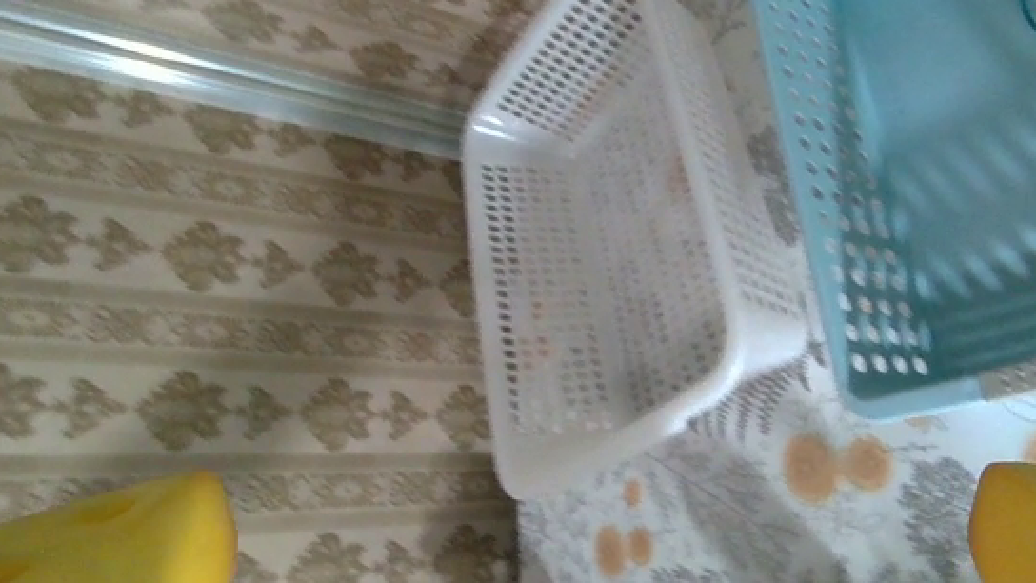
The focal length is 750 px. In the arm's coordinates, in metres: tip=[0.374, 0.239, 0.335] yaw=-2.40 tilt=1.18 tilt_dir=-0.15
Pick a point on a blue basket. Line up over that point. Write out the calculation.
Blue basket: pixel (816, 149)
Spot straight below the gripper: right of the picture
Offset right in the picture ~ -0.151 m
Offset up in the picture ~ 0.177 m
Picture right, in the arm's axes = (cos(yaw), sin(yaw)) = (cos(-2.40), sin(-2.40)) = (-0.737, -0.675)
Picture up, in the arm's axes = (-sin(yaw), cos(yaw)) = (0.675, -0.737)
Move = offset right * picture right + offset up * picture up = -0.151 * (-0.737, -0.675) + 0.177 * (0.675, -0.737) = (0.231, -0.029) m
New position = tip + move = (0.374, 0.239) + (0.231, -0.029) = (0.605, 0.210) m
Length of the move = sqrt(0.231**2 + (-0.029)**2) = 0.233 m
Lined up already (within 0.02 m)? 0.233 >= 0.02, so no
